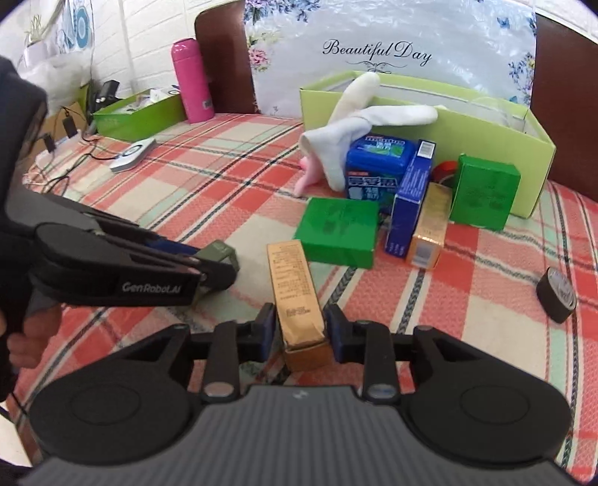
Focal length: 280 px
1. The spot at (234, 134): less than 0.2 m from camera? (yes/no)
No.
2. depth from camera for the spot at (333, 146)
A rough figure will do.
0.22 m.
